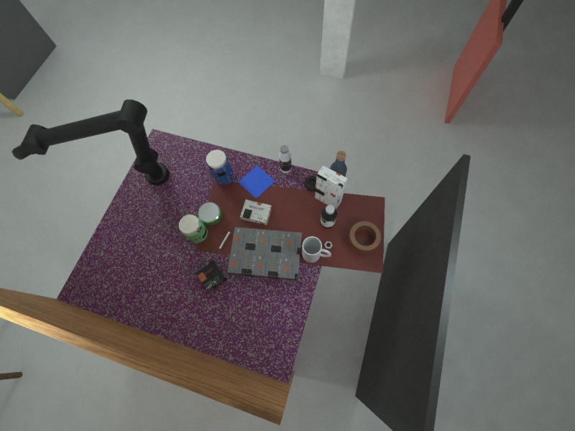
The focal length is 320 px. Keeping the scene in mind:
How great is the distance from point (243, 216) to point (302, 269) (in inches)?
11.67

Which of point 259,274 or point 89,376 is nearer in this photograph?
point 259,274

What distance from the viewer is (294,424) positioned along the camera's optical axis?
1.513 meters

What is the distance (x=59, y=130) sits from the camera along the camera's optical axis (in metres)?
1.033

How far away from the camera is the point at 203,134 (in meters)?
2.147

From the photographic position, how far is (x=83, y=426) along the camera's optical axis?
154.4 centimetres

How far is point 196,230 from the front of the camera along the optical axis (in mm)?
1123

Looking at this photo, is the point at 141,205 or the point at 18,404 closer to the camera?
the point at 141,205

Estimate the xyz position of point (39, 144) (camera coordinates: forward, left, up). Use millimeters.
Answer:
(1073, 818, 234)

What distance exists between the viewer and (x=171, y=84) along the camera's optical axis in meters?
2.322

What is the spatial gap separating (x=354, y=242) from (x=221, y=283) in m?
0.493

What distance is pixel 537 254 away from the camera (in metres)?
1.763

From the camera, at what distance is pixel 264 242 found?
3.842ft

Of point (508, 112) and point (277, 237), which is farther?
point (508, 112)

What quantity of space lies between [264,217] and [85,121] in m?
0.649

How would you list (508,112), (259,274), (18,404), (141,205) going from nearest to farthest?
1. (259,274)
2. (141,205)
3. (18,404)
4. (508,112)

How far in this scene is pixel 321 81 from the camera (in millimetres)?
2276

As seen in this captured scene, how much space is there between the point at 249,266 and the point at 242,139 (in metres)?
1.200

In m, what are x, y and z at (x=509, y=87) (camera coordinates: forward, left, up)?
(2.193, -1.502, 0.866)

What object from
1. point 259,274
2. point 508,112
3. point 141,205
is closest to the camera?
point 259,274

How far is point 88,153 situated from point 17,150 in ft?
3.410

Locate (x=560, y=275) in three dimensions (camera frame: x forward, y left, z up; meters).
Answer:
(1.717, -1.445, -0.317)

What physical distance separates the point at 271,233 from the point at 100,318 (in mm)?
619
